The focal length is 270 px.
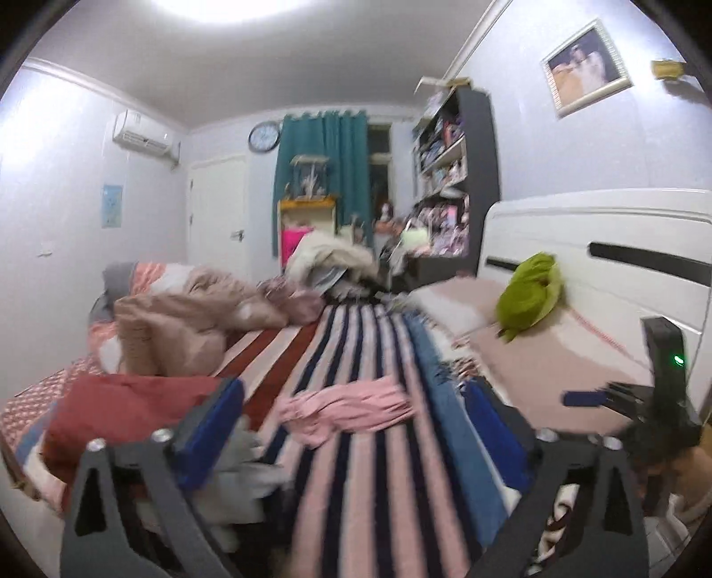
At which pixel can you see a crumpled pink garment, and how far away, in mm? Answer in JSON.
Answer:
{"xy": [352, 407], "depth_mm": 572}

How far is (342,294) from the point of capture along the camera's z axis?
2094 mm

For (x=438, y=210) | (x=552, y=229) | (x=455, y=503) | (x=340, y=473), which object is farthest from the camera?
(x=438, y=210)

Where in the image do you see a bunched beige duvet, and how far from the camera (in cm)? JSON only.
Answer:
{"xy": [178, 325], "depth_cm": 65.2}

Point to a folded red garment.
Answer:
[120, 409]

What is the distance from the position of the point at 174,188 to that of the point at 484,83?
3499mm

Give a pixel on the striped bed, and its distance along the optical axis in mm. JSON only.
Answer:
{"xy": [370, 356], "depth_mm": 927}

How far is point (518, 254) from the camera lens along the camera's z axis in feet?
3.872

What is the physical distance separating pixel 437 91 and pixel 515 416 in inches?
114.01

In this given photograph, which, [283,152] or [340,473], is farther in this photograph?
[283,152]

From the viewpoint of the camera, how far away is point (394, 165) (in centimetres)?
301.8

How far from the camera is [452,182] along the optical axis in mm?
1778

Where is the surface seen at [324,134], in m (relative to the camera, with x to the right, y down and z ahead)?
(-0.349, -1.971, 2.799)

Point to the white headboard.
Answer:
(601, 249)

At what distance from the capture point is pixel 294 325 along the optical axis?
4.011 ft

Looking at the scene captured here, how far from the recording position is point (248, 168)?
2933mm

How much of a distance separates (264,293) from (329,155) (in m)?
2.333

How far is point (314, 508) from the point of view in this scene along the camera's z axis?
33.5 cm

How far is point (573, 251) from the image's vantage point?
30.88 inches

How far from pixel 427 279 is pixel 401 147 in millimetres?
2193

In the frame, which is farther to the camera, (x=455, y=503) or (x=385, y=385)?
(x=385, y=385)

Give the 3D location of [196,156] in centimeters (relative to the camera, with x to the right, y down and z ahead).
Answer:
(-209.6, -192.5, 283.5)

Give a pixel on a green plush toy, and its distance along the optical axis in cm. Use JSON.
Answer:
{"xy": [530, 294], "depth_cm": 75.7}
